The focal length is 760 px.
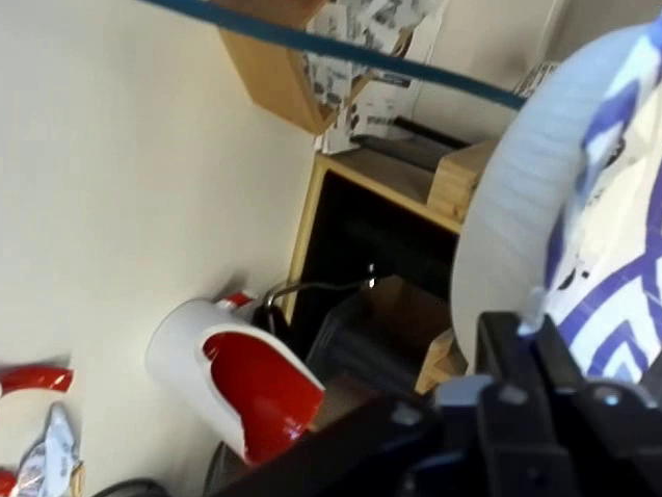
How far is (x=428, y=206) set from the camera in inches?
22.39

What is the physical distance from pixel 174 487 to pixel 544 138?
0.617m

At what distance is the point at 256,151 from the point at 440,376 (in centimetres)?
22.6

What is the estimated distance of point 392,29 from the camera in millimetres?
556

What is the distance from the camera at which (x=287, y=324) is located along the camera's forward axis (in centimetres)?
69.3

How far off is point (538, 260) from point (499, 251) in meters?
0.015

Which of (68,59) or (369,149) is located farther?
(369,149)

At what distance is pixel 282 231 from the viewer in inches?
25.49

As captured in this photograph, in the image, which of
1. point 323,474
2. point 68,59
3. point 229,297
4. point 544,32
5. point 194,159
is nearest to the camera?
point 323,474

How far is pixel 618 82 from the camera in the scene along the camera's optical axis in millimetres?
143

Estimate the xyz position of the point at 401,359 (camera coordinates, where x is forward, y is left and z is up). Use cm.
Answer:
(66.4, -6.2, -9.7)

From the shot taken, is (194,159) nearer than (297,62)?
No

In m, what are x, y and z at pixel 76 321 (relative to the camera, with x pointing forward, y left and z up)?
(0.499, 0.163, -0.048)

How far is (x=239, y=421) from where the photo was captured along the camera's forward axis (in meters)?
0.537

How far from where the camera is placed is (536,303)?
0.151 m

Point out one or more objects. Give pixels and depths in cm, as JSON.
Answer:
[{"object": "white countertop", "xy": [47, 168], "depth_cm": 42.7}]

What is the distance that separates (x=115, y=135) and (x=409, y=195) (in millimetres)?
224

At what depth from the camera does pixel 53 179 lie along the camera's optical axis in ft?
1.422
